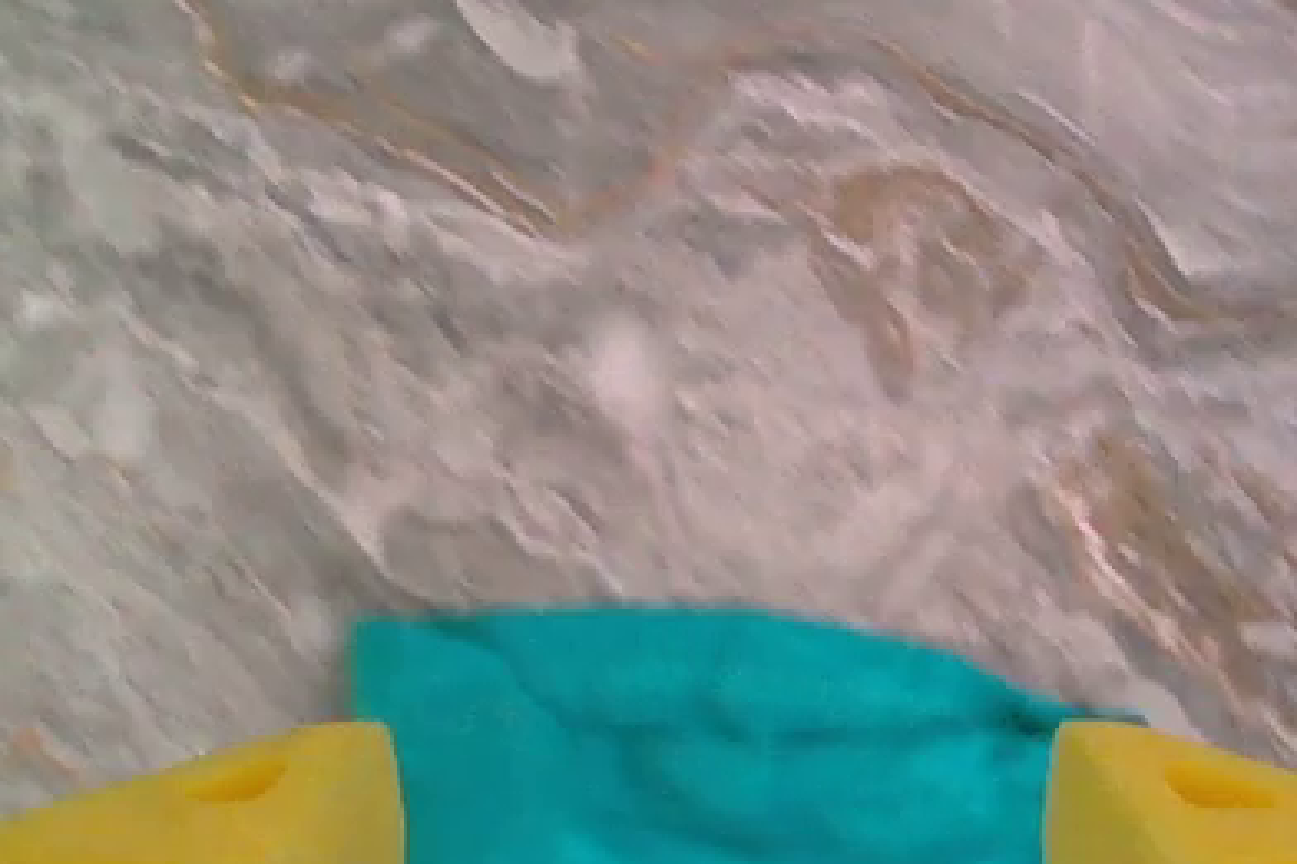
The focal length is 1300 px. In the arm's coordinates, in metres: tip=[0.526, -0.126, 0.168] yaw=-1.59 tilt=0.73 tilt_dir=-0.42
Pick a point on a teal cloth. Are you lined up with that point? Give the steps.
Teal cloth: at (729, 849)
Spot straight below the gripper: (452, 676)
Gap right in the image ≈ 0.052 m
Gap up in the image ≈ -0.032 m
Image right, in the arm's axes = (cos(yaw), sin(yaw)) = (cos(-1.59), sin(-1.59)) = (-0.019, -1.000)
Image up, in the arm's axes = (-sin(yaw), cos(yaw)) = (1.000, -0.019)
Move = gap right × image right + gap up × image up = 0.052 × (-0.019, -1.000) + (-0.032) × (1.000, -0.019) = (-0.033, -0.051) m
Target = tip + move = (0.526, -0.126) + (-0.033, -0.051) = (0.493, -0.177) m
Length of the move = √((-0.033)² + (-0.051)²) = 0.061 m
Lined up (within 0.02 m)? 0.061 ≥ 0.02, so no
